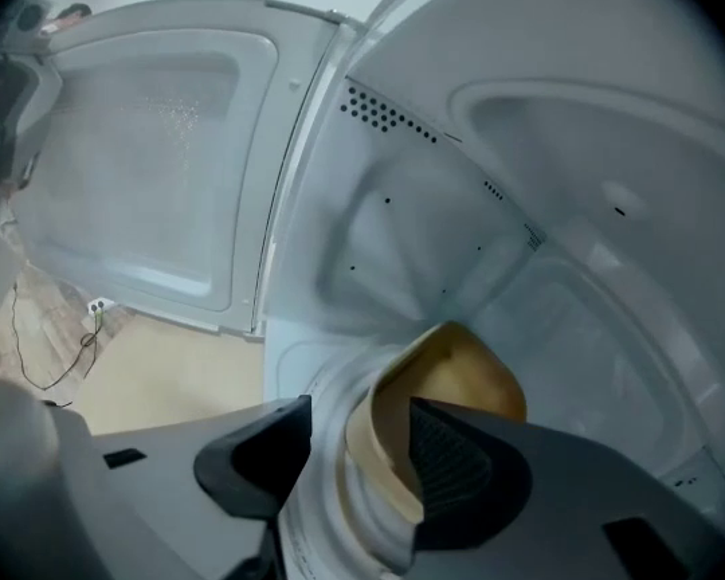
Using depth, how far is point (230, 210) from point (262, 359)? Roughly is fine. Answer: approx. 6 inches
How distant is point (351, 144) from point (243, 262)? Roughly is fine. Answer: approx. 4 inches
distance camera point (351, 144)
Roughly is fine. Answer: approx. 4 inches
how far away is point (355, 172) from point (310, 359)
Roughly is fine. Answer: approx. 6 inches
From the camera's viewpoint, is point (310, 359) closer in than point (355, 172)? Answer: no
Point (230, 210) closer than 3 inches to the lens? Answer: no
